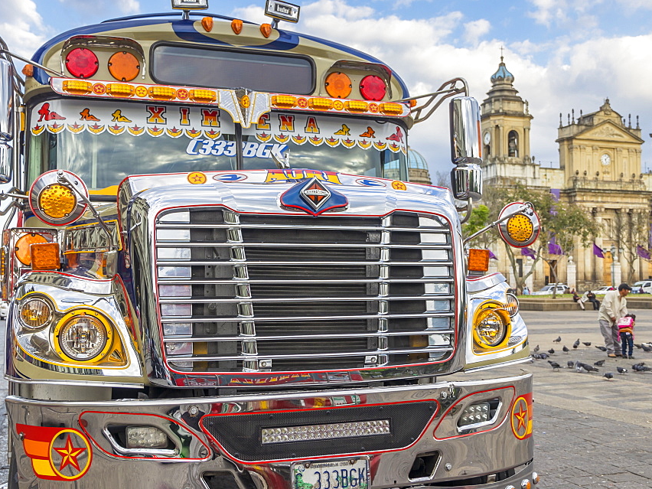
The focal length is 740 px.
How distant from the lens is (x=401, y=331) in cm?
371

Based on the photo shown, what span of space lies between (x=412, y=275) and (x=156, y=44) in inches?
102

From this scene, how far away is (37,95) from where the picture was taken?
491 cm

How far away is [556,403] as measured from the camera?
8.84 m

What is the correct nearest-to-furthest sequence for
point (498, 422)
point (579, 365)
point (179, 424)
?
point (179, 424) → point (498, 422) → point (579, 365)

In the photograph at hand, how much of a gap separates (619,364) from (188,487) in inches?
459

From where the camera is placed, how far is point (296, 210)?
356 centimetres

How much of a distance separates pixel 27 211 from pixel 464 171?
292cm

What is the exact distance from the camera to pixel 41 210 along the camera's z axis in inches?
152

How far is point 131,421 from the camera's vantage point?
3147mm

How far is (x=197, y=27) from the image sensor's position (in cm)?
525

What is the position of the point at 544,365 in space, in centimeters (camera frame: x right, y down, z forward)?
(392, 217, 1323)

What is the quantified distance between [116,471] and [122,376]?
1.37 ft

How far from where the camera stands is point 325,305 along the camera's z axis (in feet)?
11.8

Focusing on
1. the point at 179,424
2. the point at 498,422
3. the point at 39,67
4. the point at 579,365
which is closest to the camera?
the point at 179,424

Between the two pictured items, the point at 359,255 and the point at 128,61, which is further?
the point at 128,61

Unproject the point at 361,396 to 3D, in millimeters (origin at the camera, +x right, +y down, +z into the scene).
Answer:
(166, 705, 3445)

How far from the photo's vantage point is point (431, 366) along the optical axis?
3787mm

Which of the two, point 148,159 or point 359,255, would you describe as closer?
point 359,255

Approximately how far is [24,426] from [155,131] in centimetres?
234

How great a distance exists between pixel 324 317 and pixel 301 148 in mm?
1989

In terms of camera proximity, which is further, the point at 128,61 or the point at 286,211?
the point at 128,61

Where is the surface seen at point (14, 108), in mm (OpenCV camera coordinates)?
(-2007, -879, 4835)
